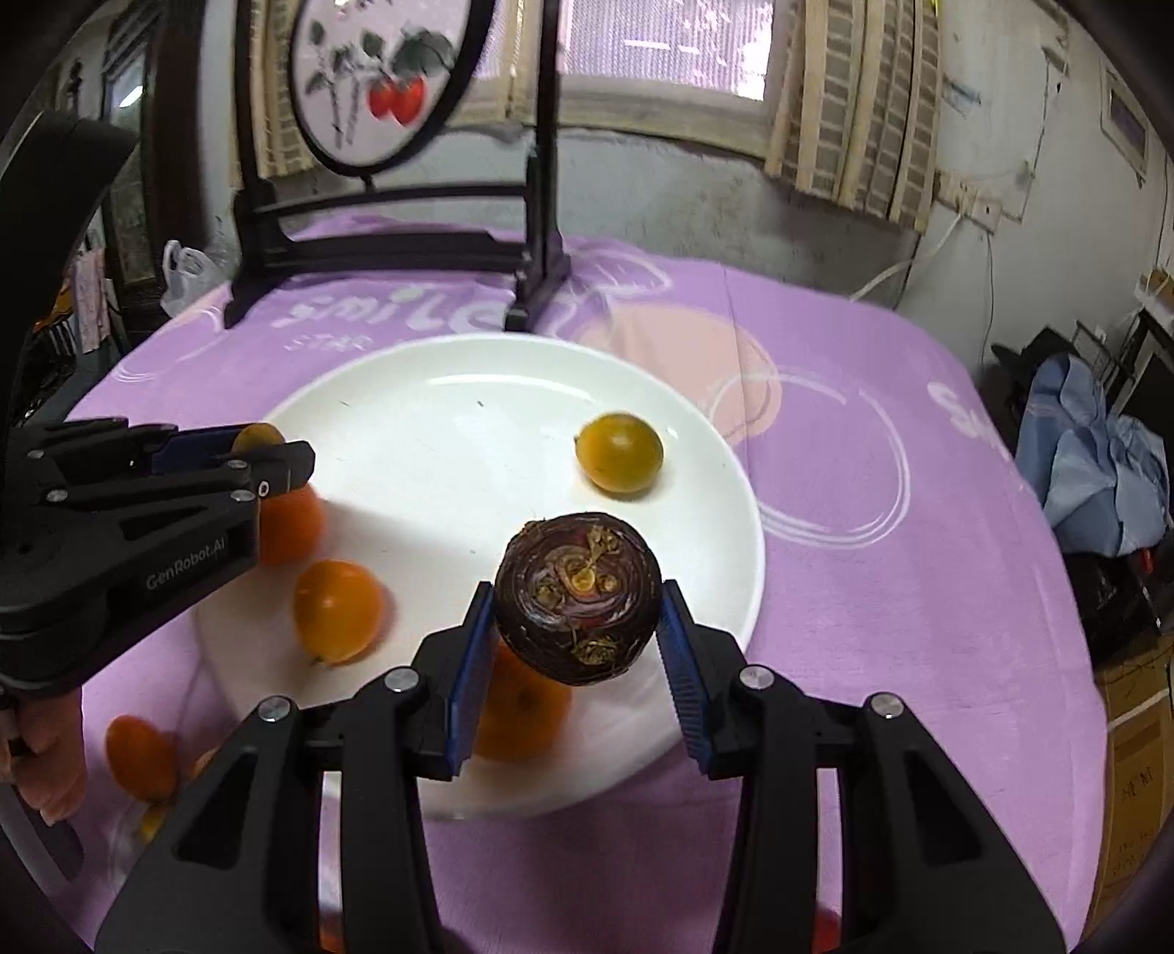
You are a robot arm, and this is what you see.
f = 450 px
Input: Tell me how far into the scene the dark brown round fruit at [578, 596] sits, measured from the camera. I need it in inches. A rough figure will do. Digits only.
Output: 4
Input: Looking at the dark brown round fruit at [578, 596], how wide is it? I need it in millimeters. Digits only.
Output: 41
